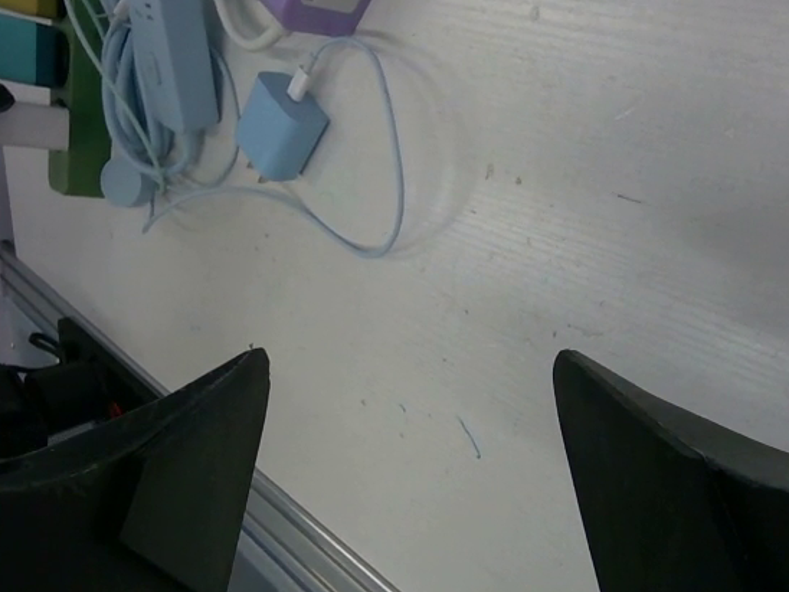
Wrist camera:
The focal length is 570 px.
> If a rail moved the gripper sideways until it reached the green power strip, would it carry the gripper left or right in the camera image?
Left.
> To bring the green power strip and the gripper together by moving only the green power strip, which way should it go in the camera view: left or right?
Right.
